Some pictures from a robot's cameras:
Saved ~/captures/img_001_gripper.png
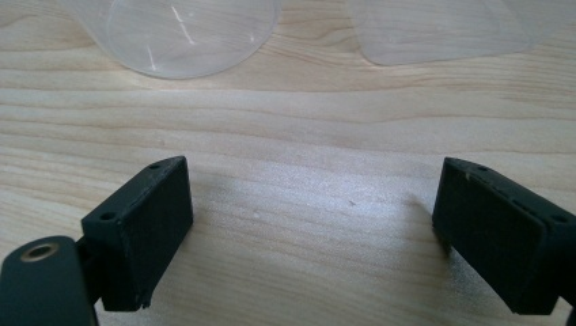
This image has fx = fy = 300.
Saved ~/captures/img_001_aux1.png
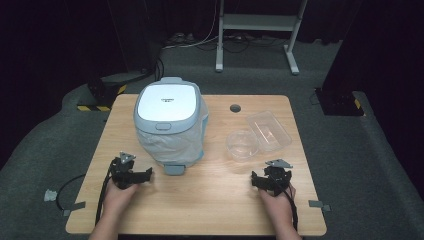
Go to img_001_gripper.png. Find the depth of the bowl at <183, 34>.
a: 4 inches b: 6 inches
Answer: b
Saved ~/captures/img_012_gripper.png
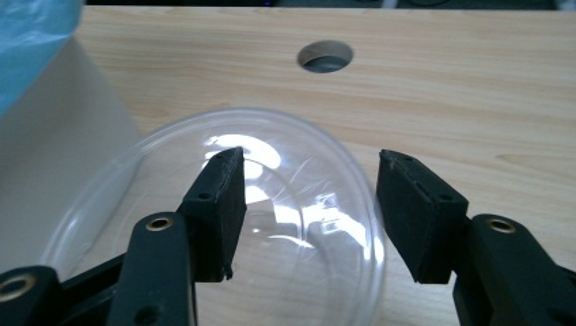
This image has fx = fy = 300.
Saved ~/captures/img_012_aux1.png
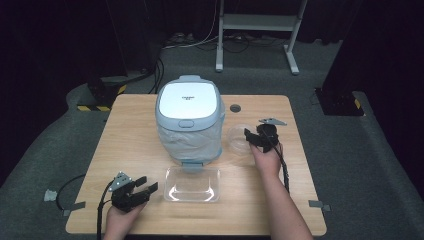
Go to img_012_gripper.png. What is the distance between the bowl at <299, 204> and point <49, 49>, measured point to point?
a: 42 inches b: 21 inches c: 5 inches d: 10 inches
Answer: c
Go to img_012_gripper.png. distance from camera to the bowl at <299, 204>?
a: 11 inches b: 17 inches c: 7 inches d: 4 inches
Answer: c
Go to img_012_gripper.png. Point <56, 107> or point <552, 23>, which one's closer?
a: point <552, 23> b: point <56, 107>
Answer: b
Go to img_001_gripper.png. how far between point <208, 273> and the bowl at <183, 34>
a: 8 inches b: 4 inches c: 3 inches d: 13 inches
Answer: b
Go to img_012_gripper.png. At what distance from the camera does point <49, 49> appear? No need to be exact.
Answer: 4 inches
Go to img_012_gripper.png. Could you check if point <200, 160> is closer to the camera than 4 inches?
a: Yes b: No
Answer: b
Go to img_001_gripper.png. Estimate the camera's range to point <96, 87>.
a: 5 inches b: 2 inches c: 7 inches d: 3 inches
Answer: a
